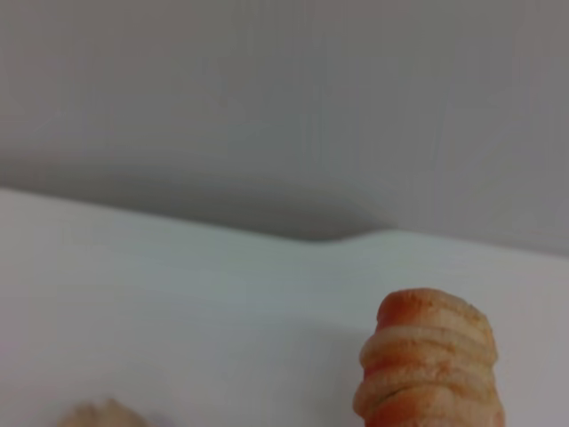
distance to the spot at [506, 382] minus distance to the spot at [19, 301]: -4.0 centimeters
